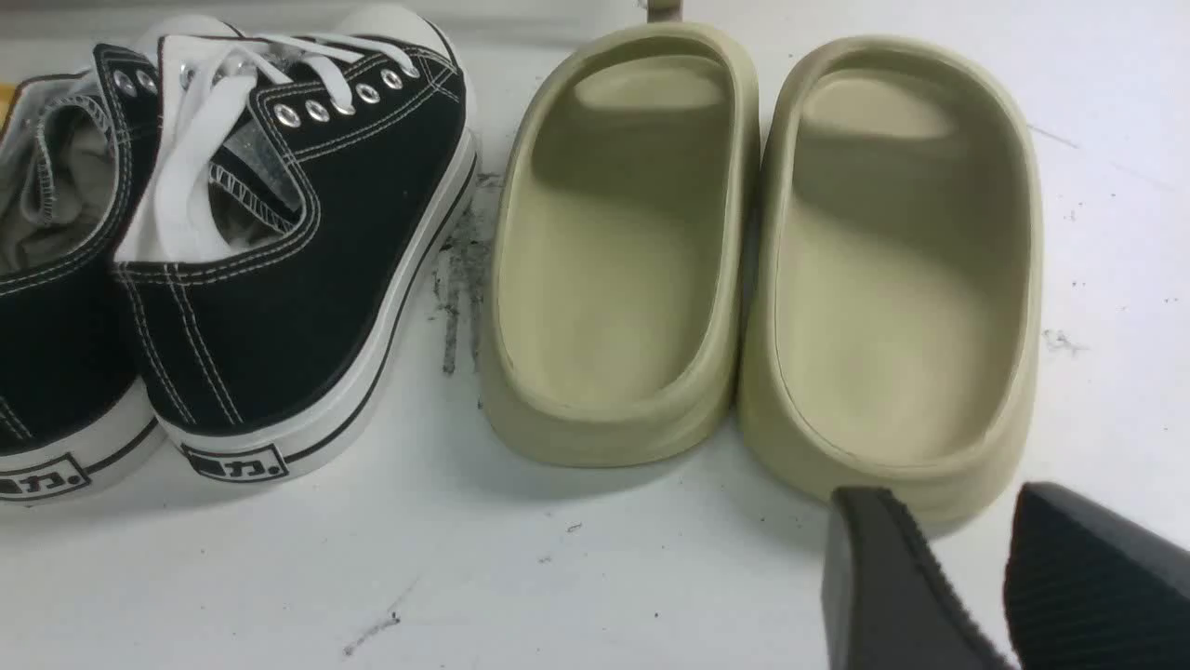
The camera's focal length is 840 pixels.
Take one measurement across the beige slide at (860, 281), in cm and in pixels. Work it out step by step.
Real size ~ 8.9 cm
Edges: (759, 270), (1040, 301)
Size in pixels = sqrt((1040 - 759)**2 + (301 - 270)**2) = 283 px
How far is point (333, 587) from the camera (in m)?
0.25
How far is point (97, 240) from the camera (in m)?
0.25
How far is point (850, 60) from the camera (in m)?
0.33
